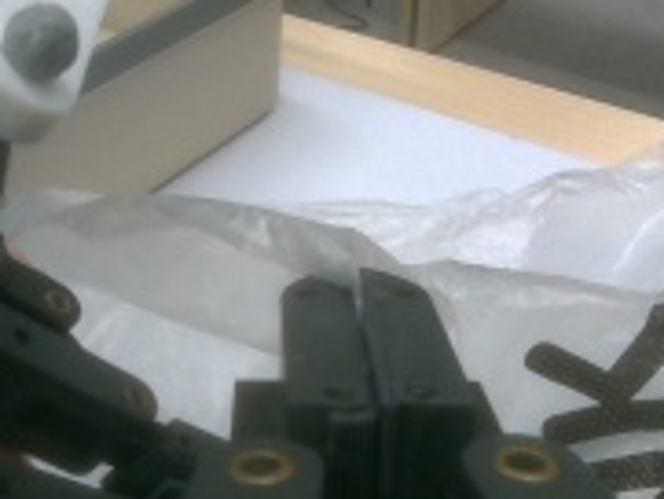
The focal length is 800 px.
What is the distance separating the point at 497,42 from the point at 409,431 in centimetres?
204.0

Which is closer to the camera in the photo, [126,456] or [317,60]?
[126,456]

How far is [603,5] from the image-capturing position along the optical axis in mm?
2187

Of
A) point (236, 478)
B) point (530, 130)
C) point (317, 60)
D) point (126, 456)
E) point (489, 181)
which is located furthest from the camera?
point (317, 60)

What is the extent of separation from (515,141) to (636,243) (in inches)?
5.72

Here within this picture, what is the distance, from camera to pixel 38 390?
0.111 meters

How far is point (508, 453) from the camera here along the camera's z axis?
91 mm

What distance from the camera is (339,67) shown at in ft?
1.731

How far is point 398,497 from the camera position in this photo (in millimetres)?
99

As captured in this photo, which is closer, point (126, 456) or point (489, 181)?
point (126, 456)

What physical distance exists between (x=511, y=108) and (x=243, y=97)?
0.555ft

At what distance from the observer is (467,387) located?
0.102m

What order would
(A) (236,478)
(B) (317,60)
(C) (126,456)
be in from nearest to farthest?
(A) (236,478)
(C) (126,456)
(B) (317,60)

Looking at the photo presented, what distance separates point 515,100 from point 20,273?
1.376 ft

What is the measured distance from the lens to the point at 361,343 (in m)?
0.117

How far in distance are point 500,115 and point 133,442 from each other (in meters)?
0.397

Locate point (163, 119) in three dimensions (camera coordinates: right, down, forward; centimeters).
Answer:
(-7.9, -6.1, 37.1)

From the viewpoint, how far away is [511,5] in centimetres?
218.2

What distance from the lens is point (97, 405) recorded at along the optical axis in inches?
4.63

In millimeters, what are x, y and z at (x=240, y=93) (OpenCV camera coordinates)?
(-48, -80, 415)

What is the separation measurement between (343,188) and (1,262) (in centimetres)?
28.5

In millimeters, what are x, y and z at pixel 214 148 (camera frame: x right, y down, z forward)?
(-62, -53, 417)

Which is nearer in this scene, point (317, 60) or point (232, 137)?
point (232, 137)
